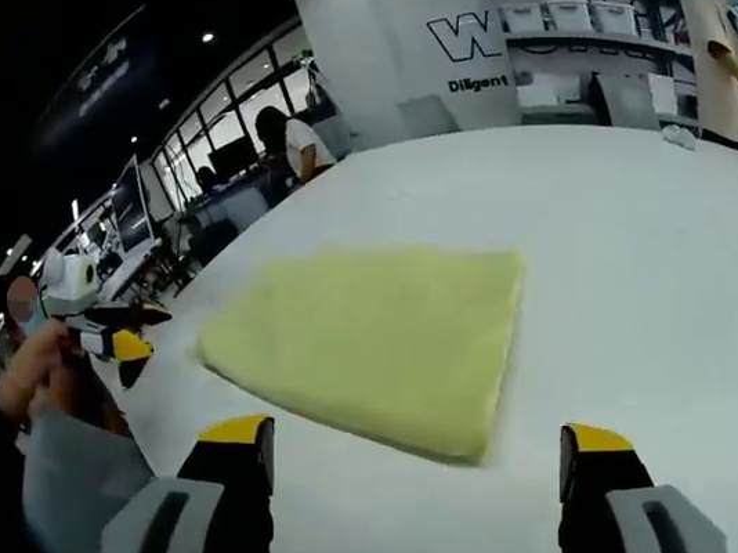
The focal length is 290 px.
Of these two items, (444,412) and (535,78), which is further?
(535,78)

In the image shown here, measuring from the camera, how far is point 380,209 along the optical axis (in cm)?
51.3

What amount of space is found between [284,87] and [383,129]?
74.31 inches

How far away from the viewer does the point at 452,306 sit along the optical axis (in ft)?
0.817

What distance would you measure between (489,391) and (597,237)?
0.229 meters

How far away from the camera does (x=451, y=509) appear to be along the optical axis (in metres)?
0.121

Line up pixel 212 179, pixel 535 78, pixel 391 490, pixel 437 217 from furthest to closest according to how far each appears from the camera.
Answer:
pixel 212 179 → pixel 535 78 → pixel 437 217 → pixel 391 490

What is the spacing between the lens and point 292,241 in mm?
545

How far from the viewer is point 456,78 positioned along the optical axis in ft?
6.712

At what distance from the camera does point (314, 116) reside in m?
2.357

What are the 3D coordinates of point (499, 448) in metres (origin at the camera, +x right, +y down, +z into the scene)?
(0.075, 0.104, 0.140)

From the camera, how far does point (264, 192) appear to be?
6.831 feet

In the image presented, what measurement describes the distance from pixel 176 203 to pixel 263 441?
659.5 cm

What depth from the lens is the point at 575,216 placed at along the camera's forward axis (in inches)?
11.68

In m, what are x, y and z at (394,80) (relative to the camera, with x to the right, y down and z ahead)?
(0.159, -1.702, 2.113)

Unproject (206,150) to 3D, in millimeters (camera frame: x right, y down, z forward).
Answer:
(-2906, -2207, 4192)

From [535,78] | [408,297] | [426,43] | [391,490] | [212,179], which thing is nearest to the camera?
[391,490]

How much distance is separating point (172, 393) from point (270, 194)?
2046 mm

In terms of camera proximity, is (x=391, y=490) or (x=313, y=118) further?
(x=313, y=118)

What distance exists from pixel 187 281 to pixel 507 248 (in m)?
0.922

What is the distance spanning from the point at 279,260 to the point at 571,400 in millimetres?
457

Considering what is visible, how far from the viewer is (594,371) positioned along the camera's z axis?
14.8 cm

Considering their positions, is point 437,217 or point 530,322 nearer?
point 530,322
